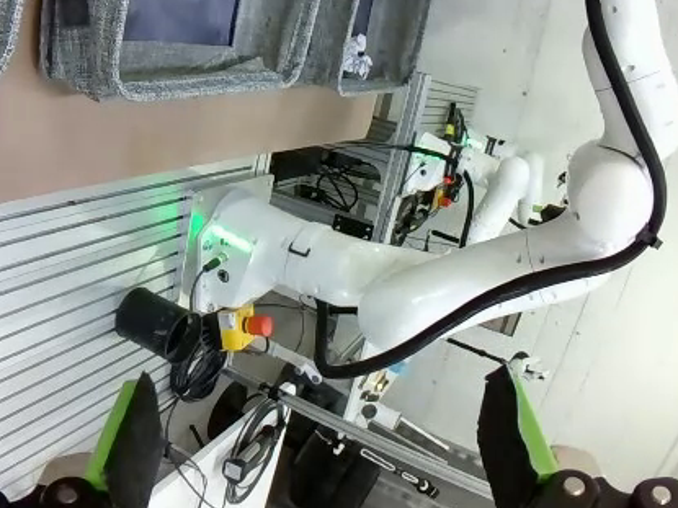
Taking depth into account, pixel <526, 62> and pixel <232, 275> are 288 centimeters apart.
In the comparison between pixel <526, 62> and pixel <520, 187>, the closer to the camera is pixel <520, 187>.
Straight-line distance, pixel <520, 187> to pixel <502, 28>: 183 centimeters.
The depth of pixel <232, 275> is 94 centimeters.
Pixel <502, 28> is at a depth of 325 centimeters.
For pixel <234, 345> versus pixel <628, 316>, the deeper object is pixel <628, 316>.
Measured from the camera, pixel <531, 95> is 328 centimeters away.
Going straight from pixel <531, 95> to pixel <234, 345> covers 282 centimeters.
